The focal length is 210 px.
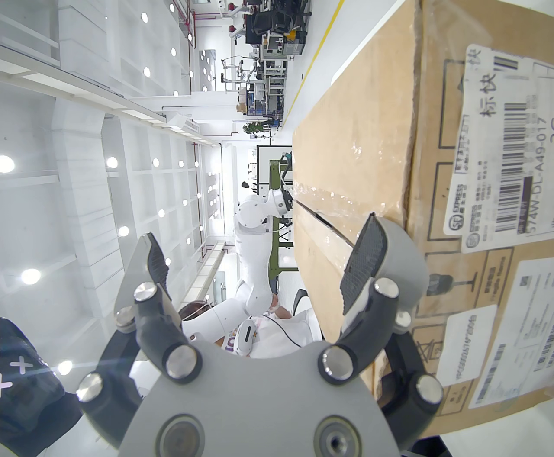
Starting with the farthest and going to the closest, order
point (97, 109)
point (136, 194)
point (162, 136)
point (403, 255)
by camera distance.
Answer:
1. point (162, 136)
2. point (136, 194)
3. point (97, 109)
4. point (403, 255)

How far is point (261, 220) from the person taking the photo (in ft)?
1.772

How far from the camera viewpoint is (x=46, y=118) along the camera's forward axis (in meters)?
3.274

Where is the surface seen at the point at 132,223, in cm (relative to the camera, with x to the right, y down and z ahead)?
(-330.0, 13.6, 486.5)

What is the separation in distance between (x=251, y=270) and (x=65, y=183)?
4.847 m

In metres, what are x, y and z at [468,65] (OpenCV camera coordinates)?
(0.074, -0.057, 0.067)

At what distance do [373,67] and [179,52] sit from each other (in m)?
7.980

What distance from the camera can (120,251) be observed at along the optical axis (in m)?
4.688

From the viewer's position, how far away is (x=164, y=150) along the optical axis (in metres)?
6.069

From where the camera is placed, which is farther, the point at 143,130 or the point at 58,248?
the point at 143,130

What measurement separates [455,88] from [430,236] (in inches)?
2.26

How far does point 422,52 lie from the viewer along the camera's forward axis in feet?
0.224

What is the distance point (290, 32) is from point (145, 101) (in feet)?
12.478

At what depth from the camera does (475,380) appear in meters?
0.102

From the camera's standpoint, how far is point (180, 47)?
19.290 feet

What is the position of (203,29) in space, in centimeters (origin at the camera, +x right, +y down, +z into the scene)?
(-200.2, -571.7, 592.1)

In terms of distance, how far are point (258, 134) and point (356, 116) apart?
695.0 centimetres

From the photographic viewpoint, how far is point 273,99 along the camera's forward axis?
18.884ft

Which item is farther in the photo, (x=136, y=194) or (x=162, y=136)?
(x=162, y=136)

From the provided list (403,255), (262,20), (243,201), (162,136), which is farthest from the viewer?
(162,136)

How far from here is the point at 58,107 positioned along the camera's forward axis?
3.369 metres

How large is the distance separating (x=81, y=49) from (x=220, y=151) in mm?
4211

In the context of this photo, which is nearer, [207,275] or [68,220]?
[68,220]
